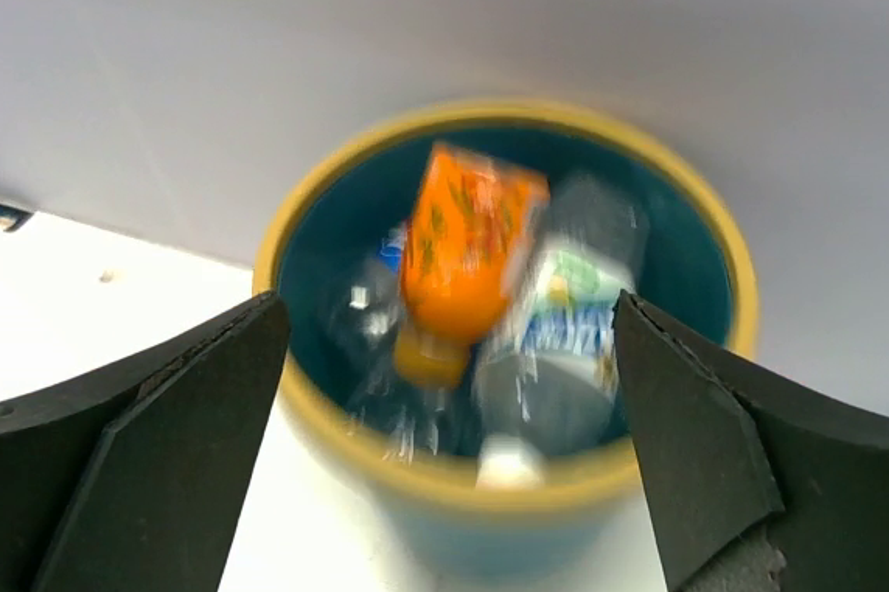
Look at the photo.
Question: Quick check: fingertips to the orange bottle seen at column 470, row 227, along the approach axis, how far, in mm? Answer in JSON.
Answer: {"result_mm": 103}

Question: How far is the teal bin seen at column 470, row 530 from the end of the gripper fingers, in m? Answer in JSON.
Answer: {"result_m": 0.123}

